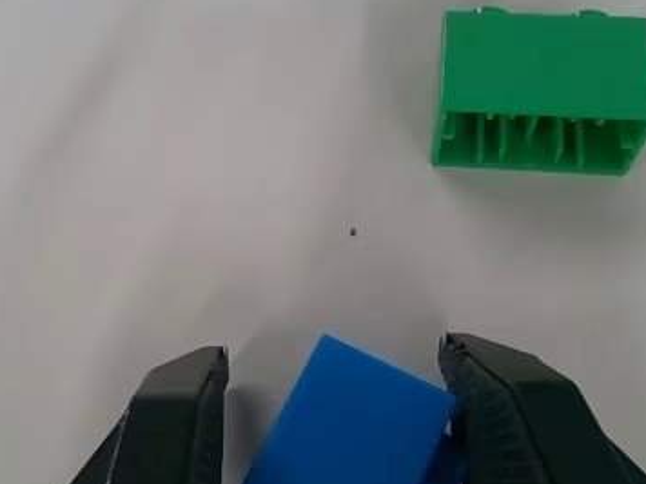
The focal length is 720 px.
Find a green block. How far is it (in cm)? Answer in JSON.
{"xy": [541, 91], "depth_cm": 10.7}
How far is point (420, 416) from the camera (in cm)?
8.9
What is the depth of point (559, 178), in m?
0.12
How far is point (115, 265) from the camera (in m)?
0.12
